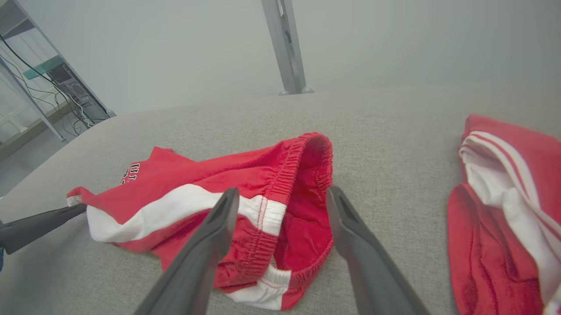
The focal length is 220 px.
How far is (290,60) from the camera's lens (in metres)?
0.639

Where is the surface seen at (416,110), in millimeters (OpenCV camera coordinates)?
(171, -80, 270)

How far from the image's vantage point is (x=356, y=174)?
0.713ft

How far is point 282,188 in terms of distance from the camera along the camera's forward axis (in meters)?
0.151

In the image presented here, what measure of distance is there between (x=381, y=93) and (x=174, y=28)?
2.287ft

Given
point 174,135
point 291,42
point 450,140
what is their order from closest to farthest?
point 450,140
point 174,135
point 291,42

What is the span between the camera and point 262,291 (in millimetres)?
144

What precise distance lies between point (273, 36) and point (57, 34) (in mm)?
933

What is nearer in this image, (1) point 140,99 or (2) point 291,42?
(2) point 291,42

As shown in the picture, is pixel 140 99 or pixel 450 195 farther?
pixel 140 99

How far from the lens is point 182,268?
0.065 metres

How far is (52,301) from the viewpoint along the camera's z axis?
0.731ft

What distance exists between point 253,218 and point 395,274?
8.8cm

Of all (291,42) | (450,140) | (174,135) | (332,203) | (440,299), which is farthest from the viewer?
(291,42)

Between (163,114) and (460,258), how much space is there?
531 mm

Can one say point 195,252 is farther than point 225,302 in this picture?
No

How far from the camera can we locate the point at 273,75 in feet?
2.231

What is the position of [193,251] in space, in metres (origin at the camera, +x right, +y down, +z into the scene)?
(-0.028, 0.026, 0.071)

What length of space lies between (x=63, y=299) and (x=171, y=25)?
0.769 metres

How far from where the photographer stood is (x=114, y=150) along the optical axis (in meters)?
0.401

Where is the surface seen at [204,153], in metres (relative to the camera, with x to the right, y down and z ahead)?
(-0.112, -0.030, 0.318)

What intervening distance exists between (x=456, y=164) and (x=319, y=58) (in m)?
0.523

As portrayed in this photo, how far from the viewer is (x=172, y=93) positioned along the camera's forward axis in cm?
86.2
